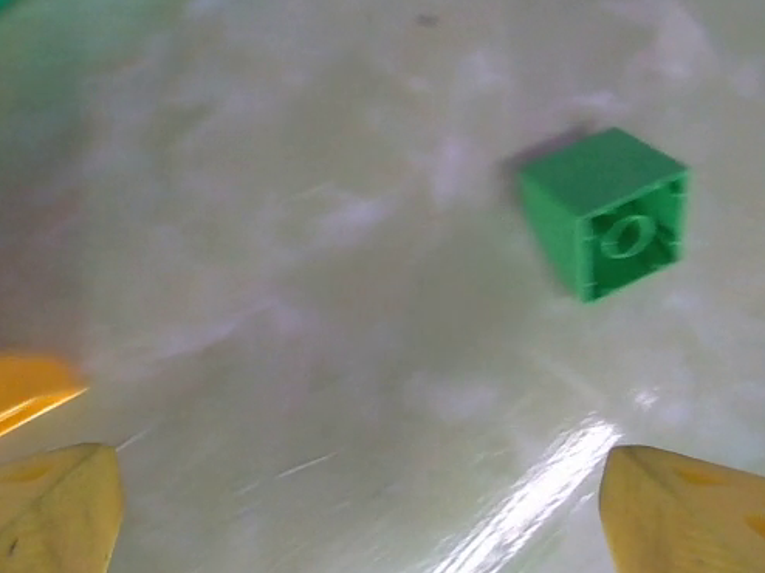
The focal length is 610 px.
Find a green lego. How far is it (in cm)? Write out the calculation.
Location: (603, 200)
Edge pixels: (541, 242), (687, 170)
Apparent size = sqrt((687 - 541)^2 + (242 - 170)^2) = 163 px
Real size: about 4.0 cm
Depth = focal length * real size / apparent size = 610 * 4.0 / 163 = 15.0 cm
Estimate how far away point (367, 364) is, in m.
0.17
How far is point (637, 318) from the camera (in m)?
0.17
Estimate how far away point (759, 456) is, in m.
0.17
